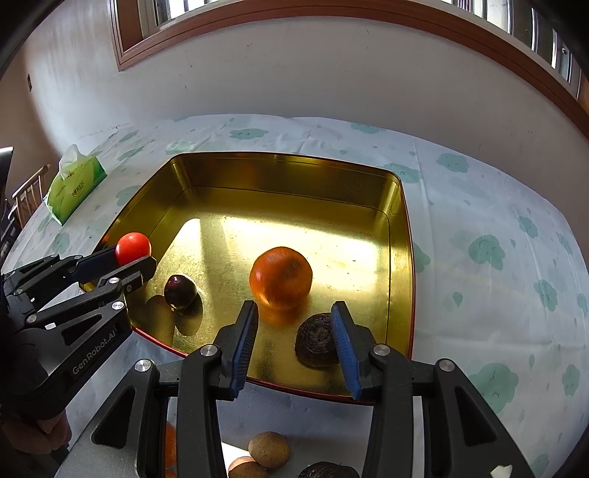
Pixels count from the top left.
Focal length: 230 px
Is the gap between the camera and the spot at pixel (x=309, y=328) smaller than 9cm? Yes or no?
no
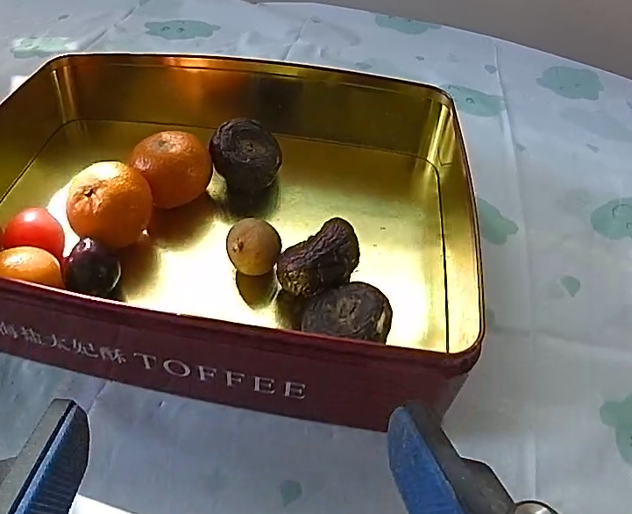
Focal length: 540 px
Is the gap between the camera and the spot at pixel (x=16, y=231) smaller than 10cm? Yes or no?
no
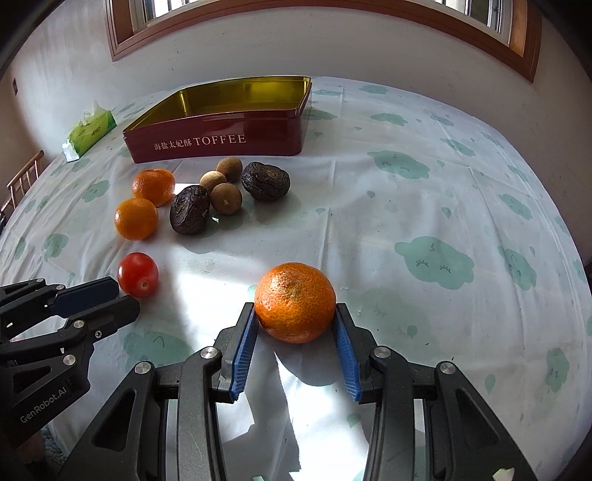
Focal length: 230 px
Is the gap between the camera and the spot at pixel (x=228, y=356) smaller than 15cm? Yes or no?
yes
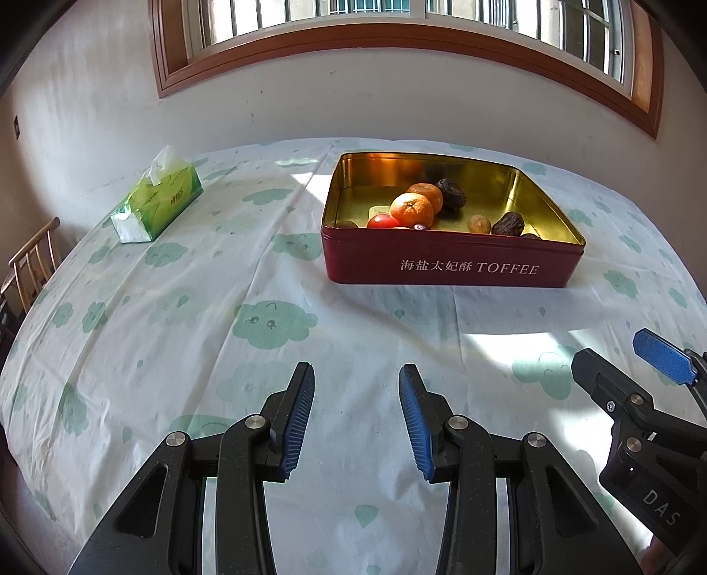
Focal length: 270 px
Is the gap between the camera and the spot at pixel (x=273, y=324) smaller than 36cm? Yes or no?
yes
